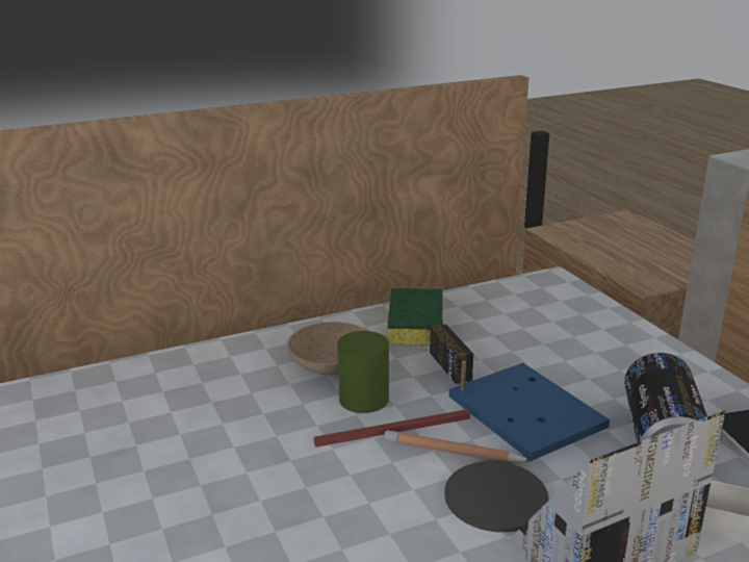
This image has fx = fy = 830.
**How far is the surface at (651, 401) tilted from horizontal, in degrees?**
39 deg

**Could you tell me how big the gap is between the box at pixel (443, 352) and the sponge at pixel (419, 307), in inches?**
0.4 in

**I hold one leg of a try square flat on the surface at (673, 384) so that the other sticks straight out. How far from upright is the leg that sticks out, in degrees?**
1 deg

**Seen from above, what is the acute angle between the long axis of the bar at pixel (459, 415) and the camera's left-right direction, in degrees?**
17 deg

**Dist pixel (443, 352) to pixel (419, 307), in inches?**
4.0 in

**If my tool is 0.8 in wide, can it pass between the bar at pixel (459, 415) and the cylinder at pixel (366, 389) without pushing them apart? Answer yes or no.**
Yes

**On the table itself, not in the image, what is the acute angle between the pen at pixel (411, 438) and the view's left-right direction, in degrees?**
17 deg

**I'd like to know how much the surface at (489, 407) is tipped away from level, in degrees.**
0 deg

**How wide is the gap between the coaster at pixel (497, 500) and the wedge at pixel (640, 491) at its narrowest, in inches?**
0.2 in

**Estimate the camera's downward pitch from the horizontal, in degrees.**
25 deg

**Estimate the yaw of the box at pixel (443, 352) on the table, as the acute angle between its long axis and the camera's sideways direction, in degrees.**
70 deg

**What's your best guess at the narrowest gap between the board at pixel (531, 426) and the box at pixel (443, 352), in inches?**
0.4 in

